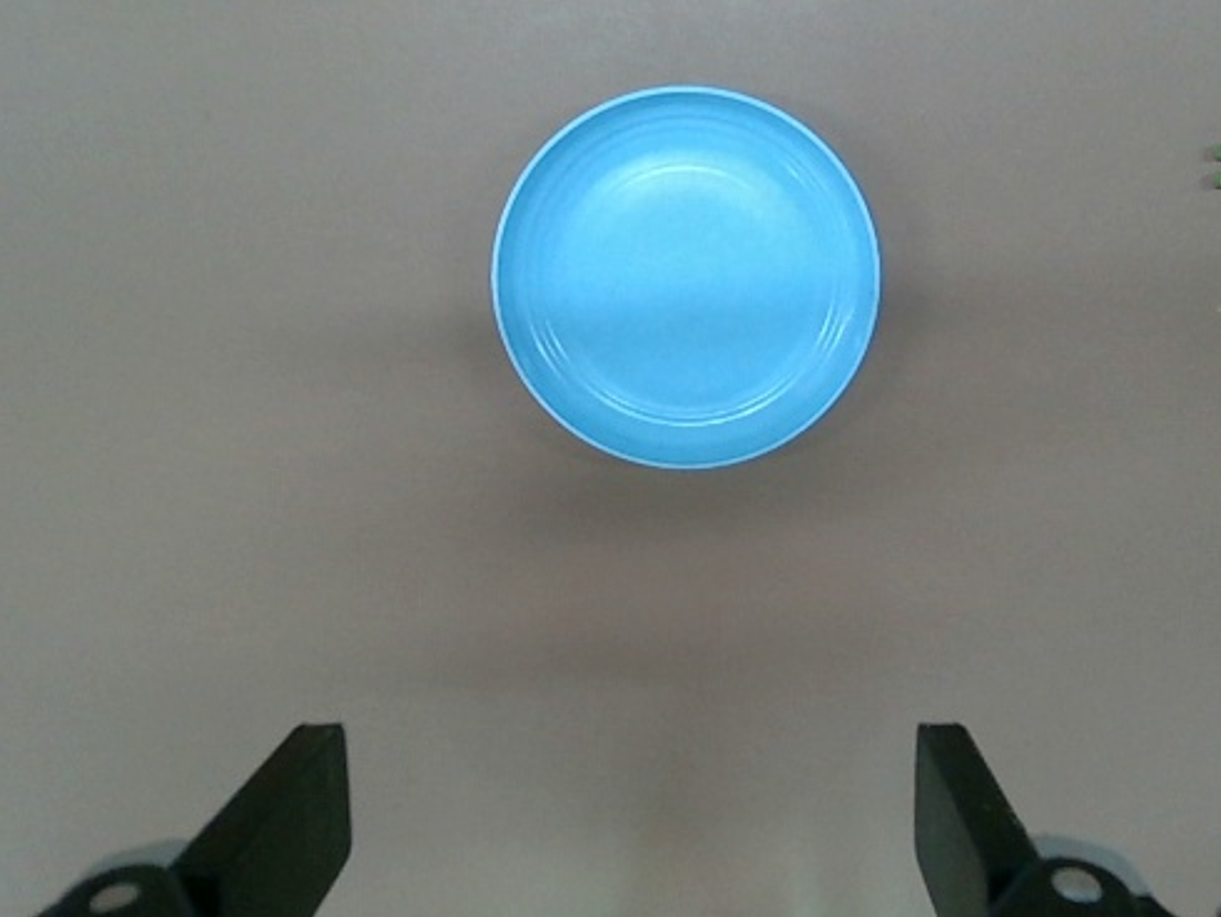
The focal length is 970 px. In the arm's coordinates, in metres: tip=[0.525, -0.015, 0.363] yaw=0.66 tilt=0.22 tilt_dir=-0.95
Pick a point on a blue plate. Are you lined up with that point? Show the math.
Blue plate: at (684, 250)
Going straight down, the gripper lands at: (679, 291)
Offset right in the image ≈ 0.003 m
Offset up in the image ≈ 0.022 m
Image right, in the arm's axes = (cos(yaw), sin(yaw)) = (cos(0.66), sin(0.66)) = (0.790, 0.613)
Image up, in the arm's axes = (-sin(yaw), cos(yaw)) = (-0.613, 0.790)
Move = offset right × image right + offset up × image up = 0.003 × (0.790, 0.613) + 0.022 × (-0.613, 0.790) = (-0.011, 0.019) m
Target = tip + move = (0.525, -0.015) + (-0.011, 0.019) = (0.514, 0.004) m
Length of the move = √((-0.011)² + 0.019²) = 0.022 m
Lined up (within 0.02 m)? 0.022 ≥ 0.02, so no
